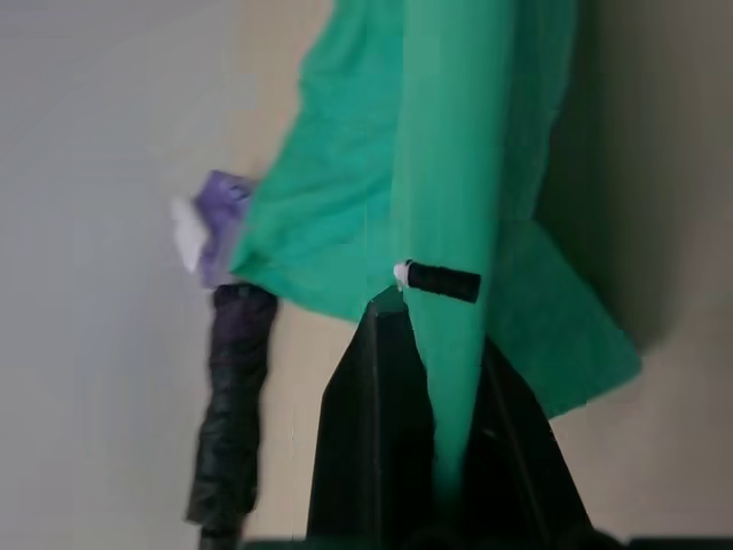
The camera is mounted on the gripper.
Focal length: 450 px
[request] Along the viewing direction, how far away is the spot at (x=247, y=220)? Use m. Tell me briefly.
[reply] Looks like 0.452 meters.
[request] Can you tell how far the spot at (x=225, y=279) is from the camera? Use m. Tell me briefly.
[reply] 0.476 meters or so.
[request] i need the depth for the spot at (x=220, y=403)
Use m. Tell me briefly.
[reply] Maybe 0.451 meters.
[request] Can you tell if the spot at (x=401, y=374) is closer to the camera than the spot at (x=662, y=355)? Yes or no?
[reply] yes
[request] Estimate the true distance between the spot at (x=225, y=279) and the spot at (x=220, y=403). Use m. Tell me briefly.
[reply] approx 0.128 meters
